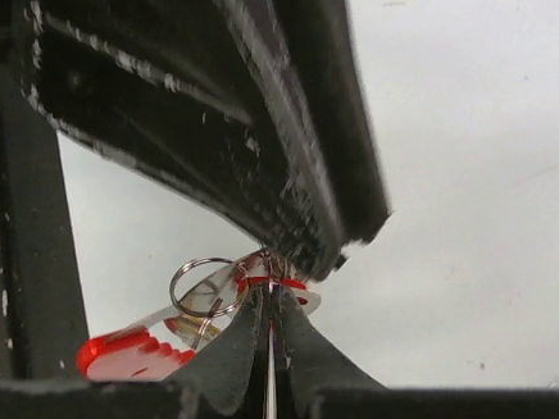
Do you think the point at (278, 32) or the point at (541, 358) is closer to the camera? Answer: The point at (278, 32).
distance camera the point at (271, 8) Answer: Approximately 0.097m.
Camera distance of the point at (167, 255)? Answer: Approximately 0.323m.
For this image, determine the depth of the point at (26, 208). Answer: Approximately 0.324m.
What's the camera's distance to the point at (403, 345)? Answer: Approximately 0.334m.
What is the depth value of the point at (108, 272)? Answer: Approximately 0.309m.
